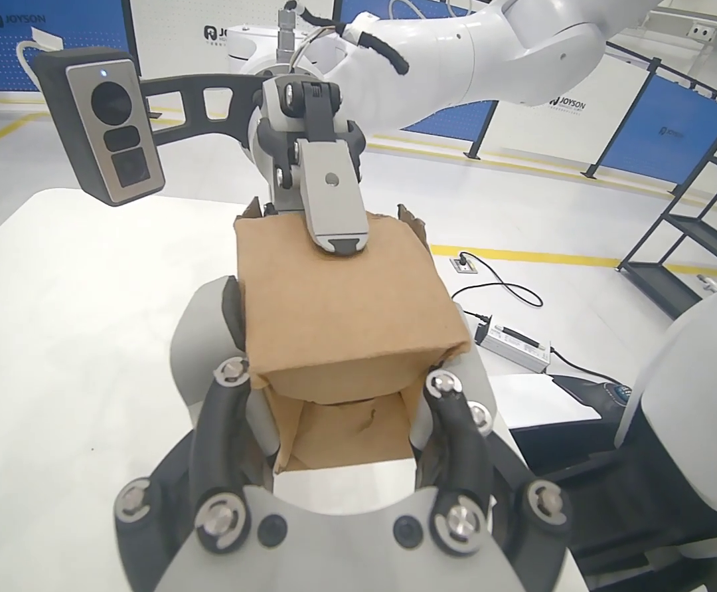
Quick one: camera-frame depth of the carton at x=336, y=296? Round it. 10 cm
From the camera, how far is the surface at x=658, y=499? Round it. 50 cm
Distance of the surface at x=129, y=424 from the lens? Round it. 24 cm
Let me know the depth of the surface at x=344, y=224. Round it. 11 cm
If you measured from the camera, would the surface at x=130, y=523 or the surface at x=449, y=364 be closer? the surface at x=130, y=523
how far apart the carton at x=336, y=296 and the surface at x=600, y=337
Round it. 179 cm
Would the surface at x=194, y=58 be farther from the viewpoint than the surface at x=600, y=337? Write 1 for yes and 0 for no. 1
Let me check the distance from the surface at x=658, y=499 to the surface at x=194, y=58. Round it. 324 cm
